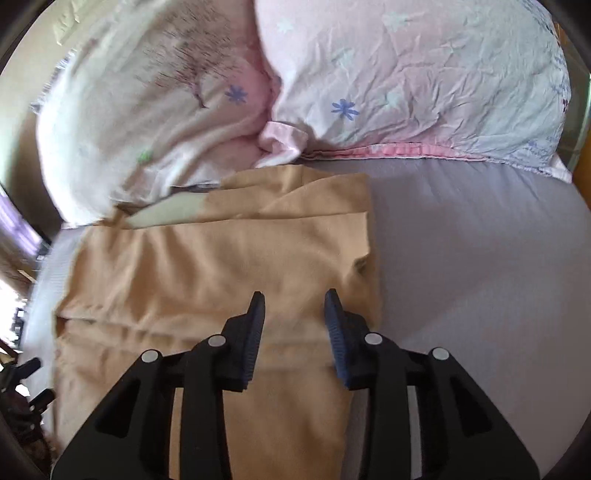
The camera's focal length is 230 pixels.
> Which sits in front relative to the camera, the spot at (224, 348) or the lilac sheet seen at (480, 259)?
The spot at (224, 348).
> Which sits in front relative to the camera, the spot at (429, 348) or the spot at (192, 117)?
The spot at (429, 348).
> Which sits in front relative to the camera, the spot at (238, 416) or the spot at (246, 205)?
The spot at (238, 416).
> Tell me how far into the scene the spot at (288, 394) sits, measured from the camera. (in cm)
~9.7 centimetres.
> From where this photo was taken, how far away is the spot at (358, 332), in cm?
~8.3 centimetres.
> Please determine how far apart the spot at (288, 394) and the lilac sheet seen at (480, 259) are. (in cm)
~14.6 centimetres.
